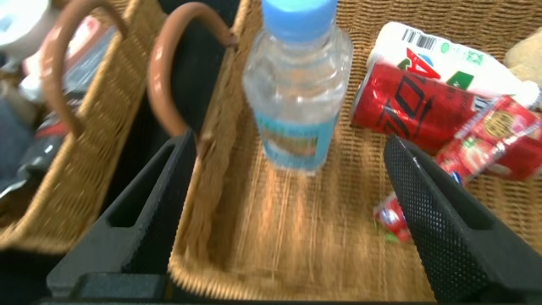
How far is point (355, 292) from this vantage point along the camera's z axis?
21.9cm

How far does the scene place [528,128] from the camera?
0.19 metres

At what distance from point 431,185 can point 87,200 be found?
27.2 centimetres

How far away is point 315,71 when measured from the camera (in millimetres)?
135

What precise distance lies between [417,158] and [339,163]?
157 millimetres

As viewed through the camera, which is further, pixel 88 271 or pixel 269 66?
pixel 269 66

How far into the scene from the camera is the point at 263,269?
230 millimetres

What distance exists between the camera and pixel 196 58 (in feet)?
1.08

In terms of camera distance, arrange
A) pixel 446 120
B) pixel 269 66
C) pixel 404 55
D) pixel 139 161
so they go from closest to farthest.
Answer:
pixel 269 66 < pixel 446 120 < pixel 404 55 < pixel 139 161

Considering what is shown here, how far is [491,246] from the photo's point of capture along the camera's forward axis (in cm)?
7.3

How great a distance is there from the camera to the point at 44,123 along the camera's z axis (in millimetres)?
253

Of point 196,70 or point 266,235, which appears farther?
point 196,70

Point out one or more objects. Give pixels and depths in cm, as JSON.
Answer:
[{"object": "red can", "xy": [423, 93], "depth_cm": 22.0}]

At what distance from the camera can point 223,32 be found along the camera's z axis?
9.10 inches

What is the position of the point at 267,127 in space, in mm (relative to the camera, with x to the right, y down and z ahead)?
(-1, -17, 174)

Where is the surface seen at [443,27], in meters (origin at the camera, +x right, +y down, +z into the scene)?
(0.195, -0.143, 0.304)

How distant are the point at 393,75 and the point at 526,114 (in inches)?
3.64

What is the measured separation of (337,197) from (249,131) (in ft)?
0.35
